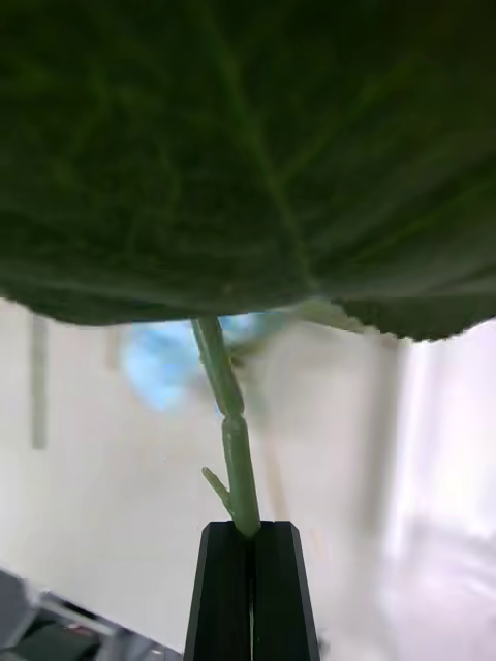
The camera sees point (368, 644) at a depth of 35.5 centimeters.
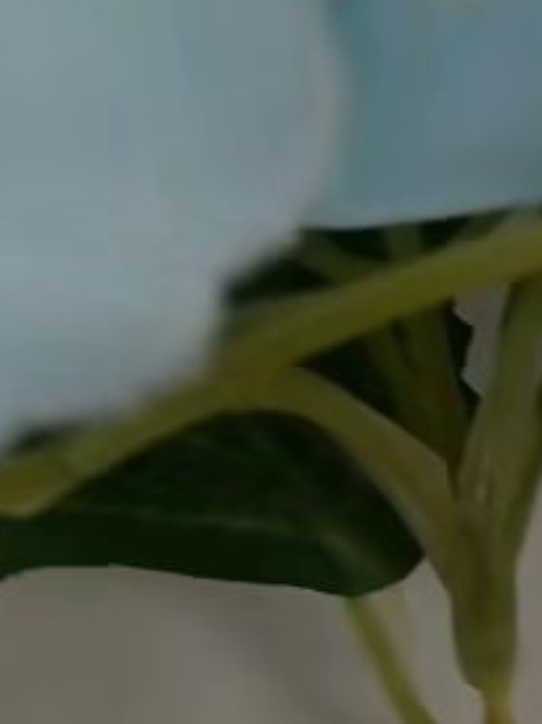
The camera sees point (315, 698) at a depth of 10.3 centimeters.
